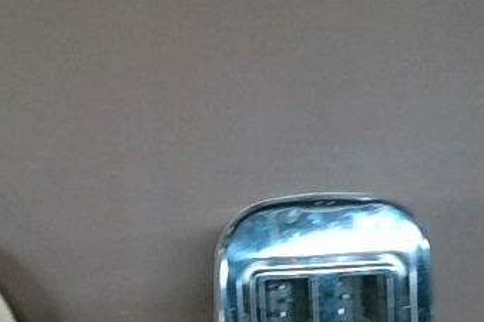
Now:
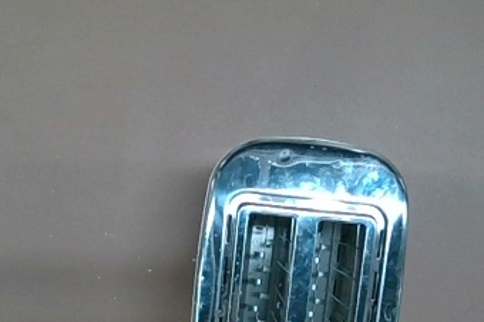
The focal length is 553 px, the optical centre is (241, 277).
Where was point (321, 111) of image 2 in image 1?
[321, 155]
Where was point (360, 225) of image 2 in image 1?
[381, 276]
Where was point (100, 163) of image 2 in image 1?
[105, 242]
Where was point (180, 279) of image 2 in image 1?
out of view
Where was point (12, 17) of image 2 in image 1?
[0, 113]
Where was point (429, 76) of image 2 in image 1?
[425, 102]
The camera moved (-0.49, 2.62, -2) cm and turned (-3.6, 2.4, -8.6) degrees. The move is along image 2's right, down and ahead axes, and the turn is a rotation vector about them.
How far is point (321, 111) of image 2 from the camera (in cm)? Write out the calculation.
Same point in image 1: (321, 155)
Lens distortion: small
Corrected for the turn = (321, 155) rotated by (3.6, -2.4, 8.6) degrees = (319, 131)
Parallax in y = 131 - 111 = 20 px
Pixels from centre = 131 - 277 = -146 px
Depth = (focal length * move down - pixels from centre * move ahead) / parallax = (553 * 2.62 - (-146) * (-2)) / 20 = (1448.86 - 292) / 20 = 1156.86 / 20 = 57.8 cm
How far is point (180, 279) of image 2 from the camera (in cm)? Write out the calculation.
Same point in image 1: out of view, so can't triangulate
Estimated depth: about 58.9 cm
